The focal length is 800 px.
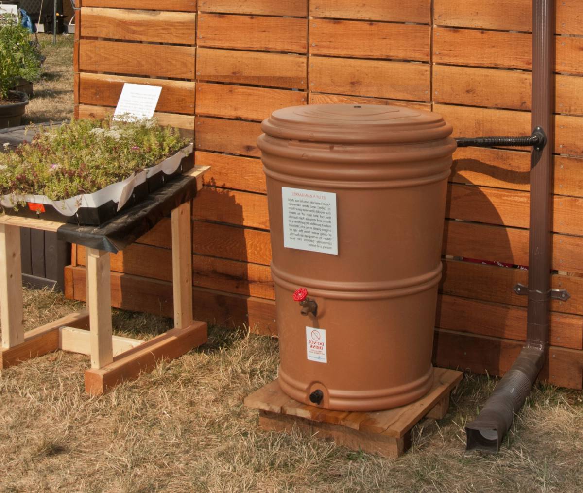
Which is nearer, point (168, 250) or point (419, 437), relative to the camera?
point (419, 437)

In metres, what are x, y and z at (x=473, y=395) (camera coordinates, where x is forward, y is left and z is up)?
(3.55, -0.81, -0.66)

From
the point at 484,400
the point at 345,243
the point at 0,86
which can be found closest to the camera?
the point at 345,243

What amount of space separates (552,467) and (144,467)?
4.94ft

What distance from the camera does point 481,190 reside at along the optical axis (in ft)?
11.6

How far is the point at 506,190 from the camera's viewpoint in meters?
3.50

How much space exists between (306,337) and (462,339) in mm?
1045

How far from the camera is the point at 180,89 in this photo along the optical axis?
4117 mm

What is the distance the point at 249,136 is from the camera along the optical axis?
4004 millimetres

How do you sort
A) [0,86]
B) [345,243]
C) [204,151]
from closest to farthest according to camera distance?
[345,243], [204,151], [0,86]

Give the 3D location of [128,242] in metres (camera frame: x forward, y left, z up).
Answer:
(3.32, 0.68, 0.02)

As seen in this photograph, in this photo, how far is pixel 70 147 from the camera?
144 inches

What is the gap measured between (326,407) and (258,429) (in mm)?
353

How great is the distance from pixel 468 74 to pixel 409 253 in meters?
1.01

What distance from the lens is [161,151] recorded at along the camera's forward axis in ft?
12.3

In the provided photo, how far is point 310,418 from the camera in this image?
304 cm

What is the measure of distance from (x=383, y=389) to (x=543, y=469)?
25.1 inches

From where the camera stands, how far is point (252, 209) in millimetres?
4109

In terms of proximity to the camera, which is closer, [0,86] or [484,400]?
[484,400]

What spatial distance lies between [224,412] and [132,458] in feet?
1.67

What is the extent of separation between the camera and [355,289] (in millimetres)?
2881

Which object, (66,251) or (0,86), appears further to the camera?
(0,86)

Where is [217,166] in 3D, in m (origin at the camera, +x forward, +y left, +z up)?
(4.14, 0.38, 0.41)
